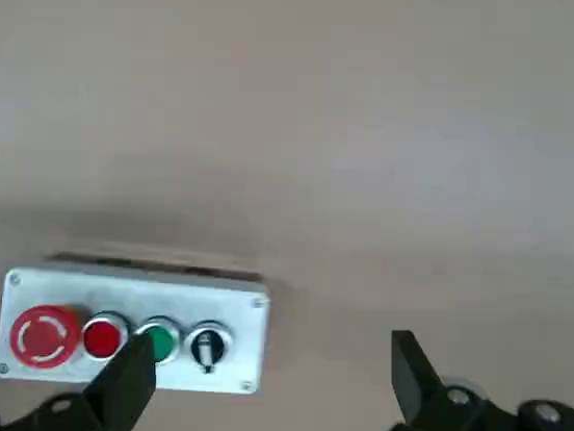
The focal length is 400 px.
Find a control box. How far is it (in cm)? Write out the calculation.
Pixel: (70, 315)
Opposite edges: (0, 317), (264, 335)
Size in pixels = sqrt((264 - 0)^2 + (335 - 317)^2) = 265 px
True size: about 17.1 cm
Distance from the camera = focal length * true size / size in pixels = 400 * 17.1 / 265 = 25.8 cm
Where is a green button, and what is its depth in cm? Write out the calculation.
Pixel: (162, 339)
Opposite edges: (155, 326), (167, 357)
Size in pixels = sqrt((167 - 155)^2 + (357 - 326)^2) = 33 px
True size: about 2.1 cm
Distance from the camera = focal length * true size / size in pixels = 400 * 2.1 / 33 = 25.5 cm
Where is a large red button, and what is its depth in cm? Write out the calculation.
Pixel: (46, 331)
Opposite edges: (10, 336), (79, 336)
Size in pixels = 79 - 10 = 69 px
True size: about 3.9 cm
Distance from the camera = focal length * true size / size in pixels = 400 * 3.9 / 69 = 22.6 cm
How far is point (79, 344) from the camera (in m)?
0.255
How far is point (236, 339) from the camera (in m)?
0.272
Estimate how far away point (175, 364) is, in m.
0.265
